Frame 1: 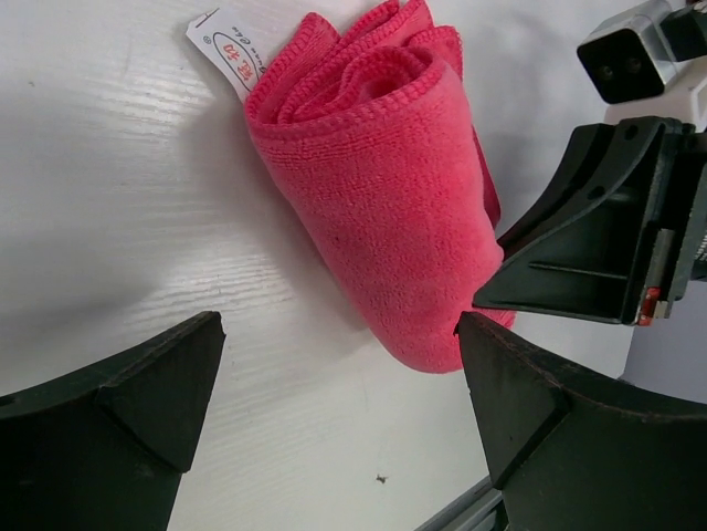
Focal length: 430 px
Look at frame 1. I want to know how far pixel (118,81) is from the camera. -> 5.6 inches
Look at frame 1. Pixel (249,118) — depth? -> 6.1 inches
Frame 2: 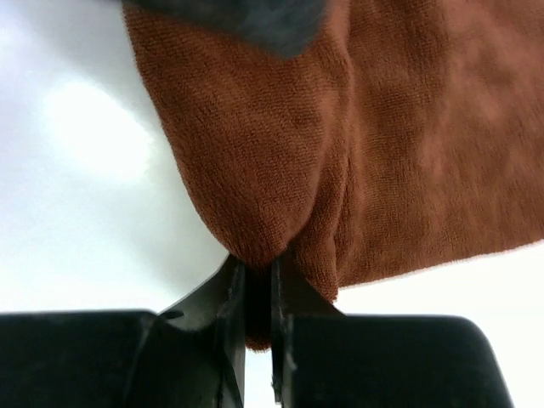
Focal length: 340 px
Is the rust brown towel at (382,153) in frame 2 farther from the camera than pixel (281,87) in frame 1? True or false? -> false
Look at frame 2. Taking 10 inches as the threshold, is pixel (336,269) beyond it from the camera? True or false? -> false
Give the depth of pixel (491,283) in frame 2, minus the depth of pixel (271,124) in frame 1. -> 1.5 inches
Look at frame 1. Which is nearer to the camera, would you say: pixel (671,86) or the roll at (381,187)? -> the roll at (381,187)
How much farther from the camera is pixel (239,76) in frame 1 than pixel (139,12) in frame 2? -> 2.0 inches
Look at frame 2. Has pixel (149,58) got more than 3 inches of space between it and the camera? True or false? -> true
